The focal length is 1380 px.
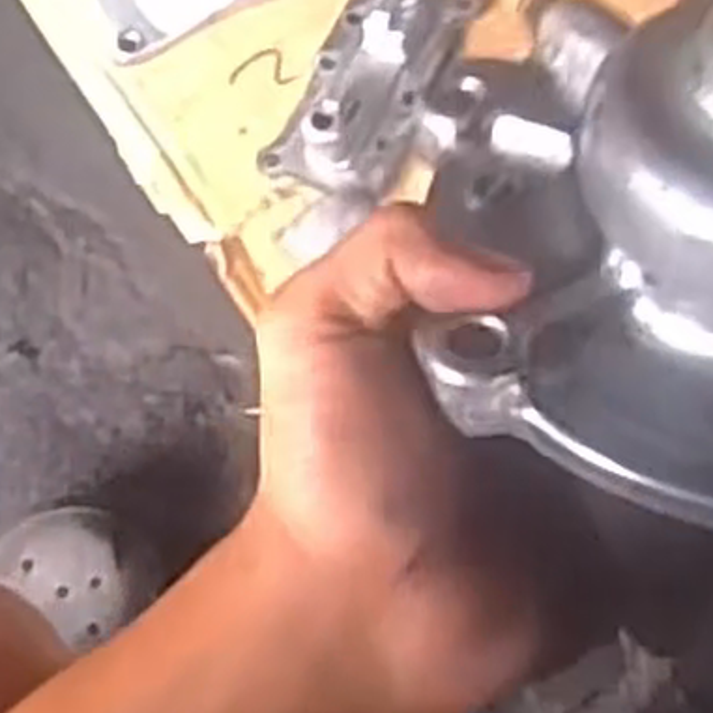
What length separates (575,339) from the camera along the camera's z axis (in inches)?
11.43

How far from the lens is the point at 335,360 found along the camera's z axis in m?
0.287

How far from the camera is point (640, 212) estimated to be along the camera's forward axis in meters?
0.282

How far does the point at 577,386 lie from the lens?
0.287 metres

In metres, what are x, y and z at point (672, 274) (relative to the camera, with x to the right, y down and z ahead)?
(0.065, -0.017, 0.284)

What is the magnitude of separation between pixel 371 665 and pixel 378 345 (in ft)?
0.212

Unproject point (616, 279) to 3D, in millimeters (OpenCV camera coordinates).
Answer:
(55, -16, 291)

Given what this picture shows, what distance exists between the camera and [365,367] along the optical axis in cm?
29.0

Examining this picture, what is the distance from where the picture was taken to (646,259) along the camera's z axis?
0.288 metres

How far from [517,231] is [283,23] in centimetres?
57.3

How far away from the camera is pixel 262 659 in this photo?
28.6 centimetres

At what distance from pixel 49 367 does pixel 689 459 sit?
618 mm

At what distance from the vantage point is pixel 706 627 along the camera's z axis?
0.783 meters

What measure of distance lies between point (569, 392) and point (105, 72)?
64.2cm

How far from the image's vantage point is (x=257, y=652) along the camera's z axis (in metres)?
0.287

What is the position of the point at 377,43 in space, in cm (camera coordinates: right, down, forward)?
(1.3, -19.2, 83.5)

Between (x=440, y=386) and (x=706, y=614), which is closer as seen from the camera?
(x=440, y=386)

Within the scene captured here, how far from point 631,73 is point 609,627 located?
546mm

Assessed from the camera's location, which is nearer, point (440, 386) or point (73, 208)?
point (440, 386)
